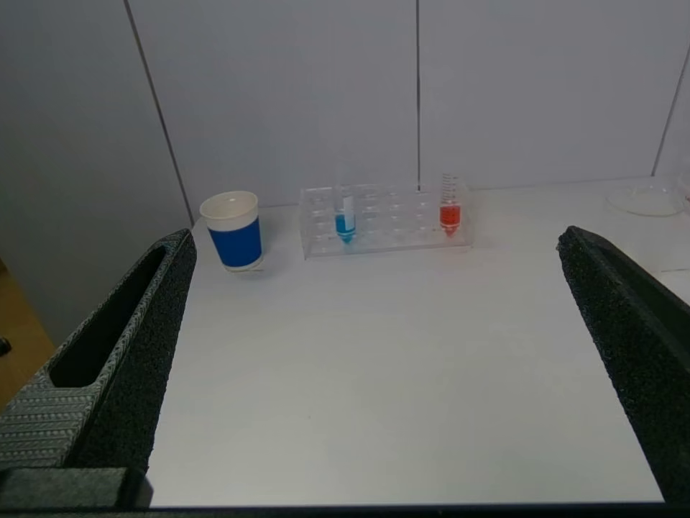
How far away does the orange-red tube @ (449, 209) sit from the point where this was shot? 65.5 cm
What is the Euclidean distance between the blue-and-white paper cup @ (234, 229) and the blue-pigment tube @ (346, 221)? 15.0 cm
From where the camera stands, is the point at (227, 451) or the point at (213, 108) closer? the point at (227, 451)
Guess how far the blue-and-white paper cup @ (234, 229) is from the lens. 60.1 cm
What is the true 3D distance from the point at (293, 111) to the orange-red tube @ (449, 209)? 29.1 cm
Which one is less deep in the scene, the blue-pigment tube @ (346, 221) or the point at (33, 205)? the blue-pigment tube @ (346, 221)
